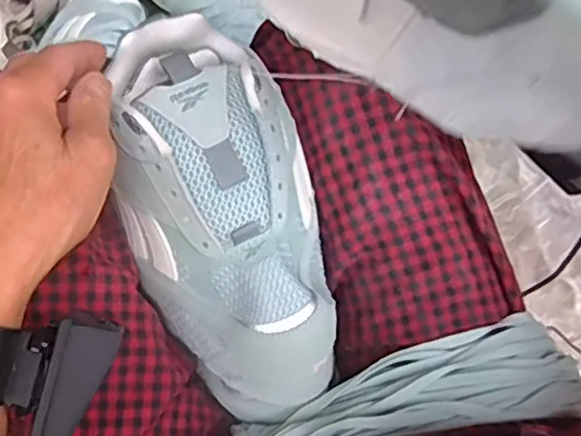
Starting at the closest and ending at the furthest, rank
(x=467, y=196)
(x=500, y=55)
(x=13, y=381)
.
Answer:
(x=13, y=381) → (x=500, y=55) → (x=467, y=196)

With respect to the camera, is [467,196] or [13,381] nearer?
[13,381]

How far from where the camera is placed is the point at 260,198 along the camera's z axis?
0.359 meters

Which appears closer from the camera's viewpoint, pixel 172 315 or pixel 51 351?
pixel 51 351

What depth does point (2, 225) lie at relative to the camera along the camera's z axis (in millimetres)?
258

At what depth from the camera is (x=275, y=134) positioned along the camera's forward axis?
0.368 metres

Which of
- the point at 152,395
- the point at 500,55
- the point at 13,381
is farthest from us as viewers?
the point at 152,395

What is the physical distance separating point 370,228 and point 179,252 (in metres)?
0.118

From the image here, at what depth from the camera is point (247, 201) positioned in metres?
0.356

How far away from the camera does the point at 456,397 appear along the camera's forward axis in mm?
361

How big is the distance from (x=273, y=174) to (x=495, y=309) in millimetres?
165

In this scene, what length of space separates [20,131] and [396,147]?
218 millimetres

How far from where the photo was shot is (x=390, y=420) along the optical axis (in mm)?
349

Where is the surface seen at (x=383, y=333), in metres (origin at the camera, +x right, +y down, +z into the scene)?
(0.058, 0.075, 0.405)

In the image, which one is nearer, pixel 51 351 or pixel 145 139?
pixel 51 351

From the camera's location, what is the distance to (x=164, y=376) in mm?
347

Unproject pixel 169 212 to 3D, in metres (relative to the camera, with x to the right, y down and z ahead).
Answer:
(-0.069, -0.002, 0.353)

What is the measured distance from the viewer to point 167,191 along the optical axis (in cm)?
34.9

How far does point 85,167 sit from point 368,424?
0.669ft

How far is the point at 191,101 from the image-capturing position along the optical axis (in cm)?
35.4

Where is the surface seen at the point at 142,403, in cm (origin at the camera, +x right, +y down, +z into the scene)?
(-8.4, 10.5, 34.0)

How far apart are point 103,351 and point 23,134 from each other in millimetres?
102

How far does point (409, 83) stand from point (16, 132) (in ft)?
0.644
